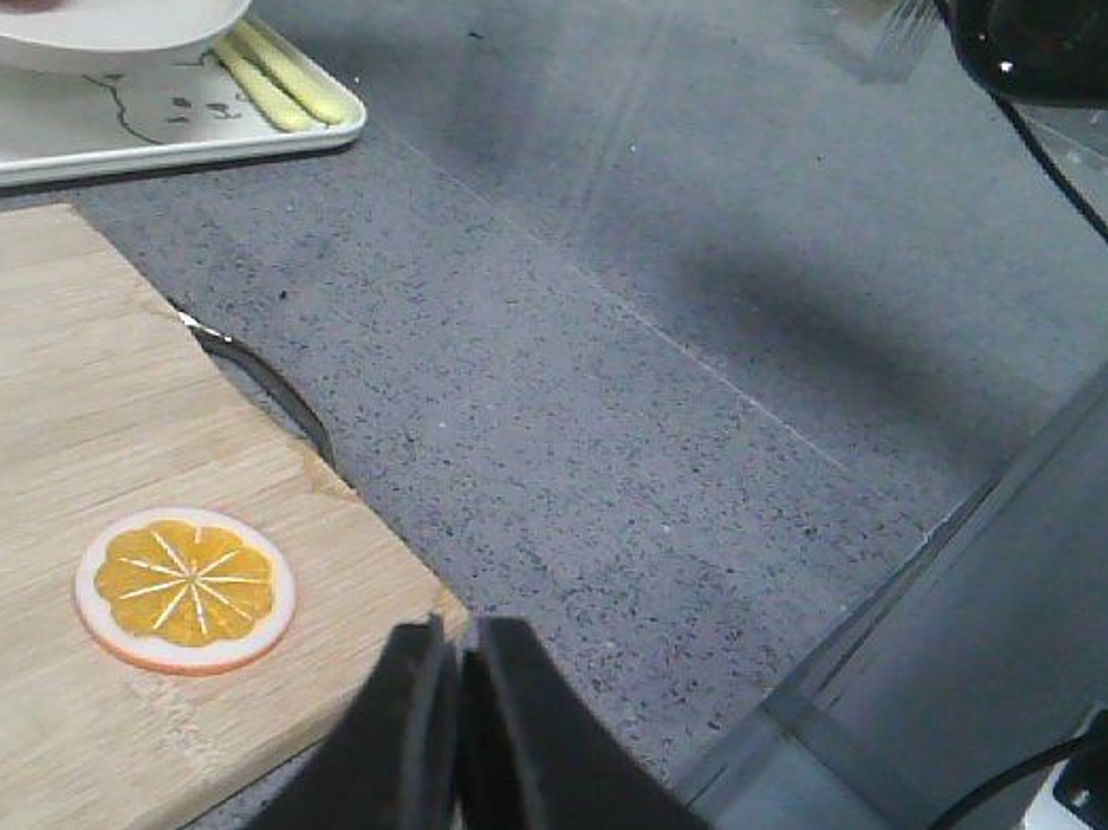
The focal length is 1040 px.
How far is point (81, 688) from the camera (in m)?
0.260
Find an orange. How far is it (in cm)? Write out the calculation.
Position in the image: (185, 591)
Edge pixels: (77, 591), (293, 591)
Size in the image = 293 - 77 = 216 px
True size ≈ 5.7 cm
Depth = focal length * true size / size in the image = 1040 * 5.7 / 216 = 27.4 cm
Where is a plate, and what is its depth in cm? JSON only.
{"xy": [81, 28], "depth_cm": 45.1}
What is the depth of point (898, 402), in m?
0.503
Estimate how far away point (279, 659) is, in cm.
28.1
